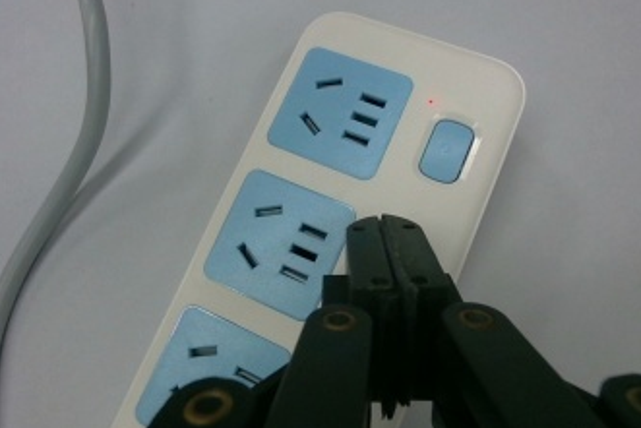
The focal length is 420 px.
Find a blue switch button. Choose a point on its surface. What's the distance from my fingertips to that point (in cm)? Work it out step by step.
Where the fingertips would meet: at (382, 250), depth: about 11.4 cm
Blue switch button: at (444, 152), depth: about 11.6 cm
Forward = object depth - fingertip depth = 11.6 - 11.4 = 0.2 cm
Right of the fingertips: about 1.7 cm
Down from the fingertips: about -2.7 cm
Straight-line distance = sqrt(forward^2 + right^2 + down^2) = sqrt(0.2^2 + 1.7^2 + (-2.7)^2) = 3.2 cm
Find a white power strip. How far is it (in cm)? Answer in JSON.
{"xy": [392, 165], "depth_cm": 11.7}
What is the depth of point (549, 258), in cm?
13.5
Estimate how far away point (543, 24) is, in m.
0.152
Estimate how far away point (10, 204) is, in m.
0.161
